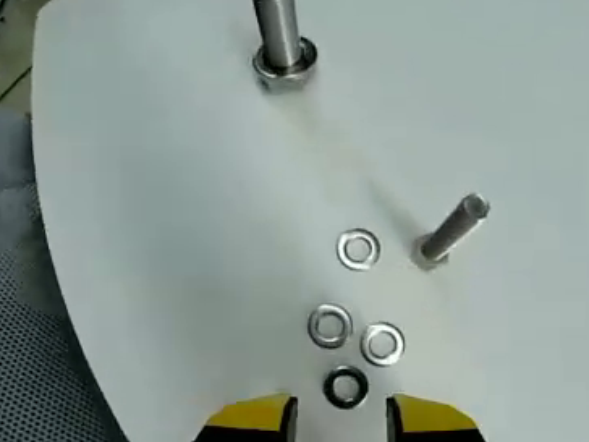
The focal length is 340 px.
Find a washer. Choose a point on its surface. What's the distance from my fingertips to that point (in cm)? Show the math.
Where the fingertips would meet: at (351, 388), depth ≈ 12.8 cm
Washer: at (382, 329), depth ≈ 14.8 cm
Ahead = object depth − fingertip depth = 14.8 − 12.8 = 2.0 cm
Right of the fingertips ≈ 1.5 cm
Down from the fingertips ≈ -1.9 cm
Total distance = √(ahead² + right² + down²) = √(2.0² + 1.5² + (-1.9)²) = 3.1 cm
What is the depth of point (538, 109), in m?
0.175
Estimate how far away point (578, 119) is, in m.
0.173
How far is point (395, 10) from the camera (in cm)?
20.0
